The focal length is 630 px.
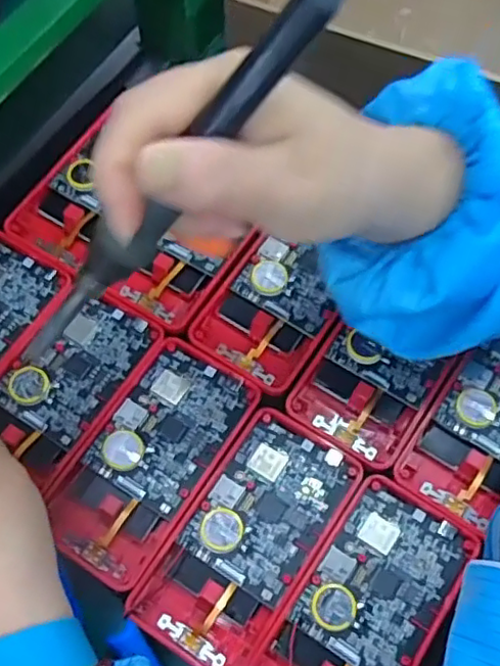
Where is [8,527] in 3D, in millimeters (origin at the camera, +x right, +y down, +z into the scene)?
(-92, 75, 231)

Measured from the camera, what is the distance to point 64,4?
0.33m

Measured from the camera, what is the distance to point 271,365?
0.34 metres

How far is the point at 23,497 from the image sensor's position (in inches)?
9.69

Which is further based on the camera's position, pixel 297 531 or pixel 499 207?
pixel 297 531

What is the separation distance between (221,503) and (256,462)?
0.088 feet

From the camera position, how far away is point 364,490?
306mm

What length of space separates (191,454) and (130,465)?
1.23 inches

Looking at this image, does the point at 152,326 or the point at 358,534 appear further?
the point at 152,326

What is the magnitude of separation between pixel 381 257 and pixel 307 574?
5.91 inches

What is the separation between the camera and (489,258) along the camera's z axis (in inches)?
9.98

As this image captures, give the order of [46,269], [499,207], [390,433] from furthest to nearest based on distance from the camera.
[46,269], [390,433], [499,207]

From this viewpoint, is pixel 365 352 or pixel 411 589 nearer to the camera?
pixel 411 589

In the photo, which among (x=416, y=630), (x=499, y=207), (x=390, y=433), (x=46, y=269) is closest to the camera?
(x=499, y=207)

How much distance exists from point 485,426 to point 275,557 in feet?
0.41

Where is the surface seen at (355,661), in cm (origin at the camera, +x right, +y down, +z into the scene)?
(4.8, 14.8, 27.2)

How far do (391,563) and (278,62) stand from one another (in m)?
0.22

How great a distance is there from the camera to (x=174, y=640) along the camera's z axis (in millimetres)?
276

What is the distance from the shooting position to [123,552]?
0.29 m

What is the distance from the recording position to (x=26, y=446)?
1.023ft

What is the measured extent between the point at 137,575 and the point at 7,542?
0.08 m

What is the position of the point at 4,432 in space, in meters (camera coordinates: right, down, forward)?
(-0.123, 0.050, 0.306)

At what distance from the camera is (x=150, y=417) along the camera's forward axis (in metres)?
0.32
